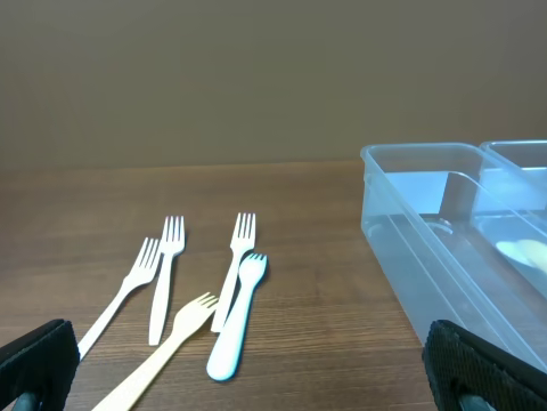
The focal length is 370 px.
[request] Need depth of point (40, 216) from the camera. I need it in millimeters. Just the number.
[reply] 473
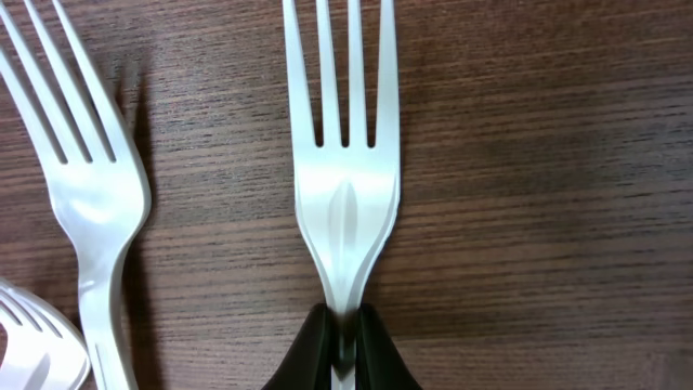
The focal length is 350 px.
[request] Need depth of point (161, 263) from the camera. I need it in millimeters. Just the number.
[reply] 102
